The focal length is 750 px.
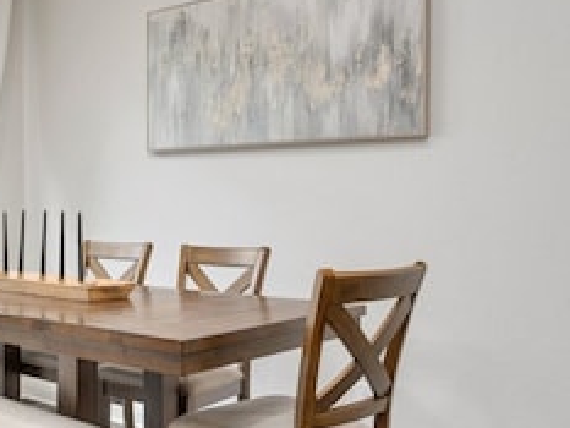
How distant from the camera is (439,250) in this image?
9.83 feet

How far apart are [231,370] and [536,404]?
40.9 inches

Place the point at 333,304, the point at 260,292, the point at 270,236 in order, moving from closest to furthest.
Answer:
1. the point at 333,304
2. the point at 260,292
3. the point at 270,236

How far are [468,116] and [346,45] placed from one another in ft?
1.81

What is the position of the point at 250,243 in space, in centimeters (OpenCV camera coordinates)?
(-17, 13, 339)

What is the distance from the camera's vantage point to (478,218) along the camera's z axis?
2922 mm

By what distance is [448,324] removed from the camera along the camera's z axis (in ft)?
9.76

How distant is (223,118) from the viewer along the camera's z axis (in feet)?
11.3

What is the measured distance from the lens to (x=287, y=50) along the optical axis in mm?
3259

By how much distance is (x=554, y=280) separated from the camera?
110 inches

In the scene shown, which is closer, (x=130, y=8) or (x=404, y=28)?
(x=404, y=28)

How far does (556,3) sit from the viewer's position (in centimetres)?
277

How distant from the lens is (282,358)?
3333 mm

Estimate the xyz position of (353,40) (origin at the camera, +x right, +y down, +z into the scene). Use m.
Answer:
(0.25, -0.68, 3.10)

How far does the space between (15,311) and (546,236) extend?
1814mm

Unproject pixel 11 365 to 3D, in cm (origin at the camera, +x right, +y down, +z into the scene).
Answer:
(-95, 53, 248)

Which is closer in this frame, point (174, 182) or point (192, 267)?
point (192, 267)

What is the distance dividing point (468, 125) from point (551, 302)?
0.67 meters

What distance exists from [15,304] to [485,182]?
173 cm

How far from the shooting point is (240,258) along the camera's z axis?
2.84m

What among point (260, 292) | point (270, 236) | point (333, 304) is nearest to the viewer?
point (333, 304)

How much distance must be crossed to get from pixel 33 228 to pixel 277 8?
6.31 feet
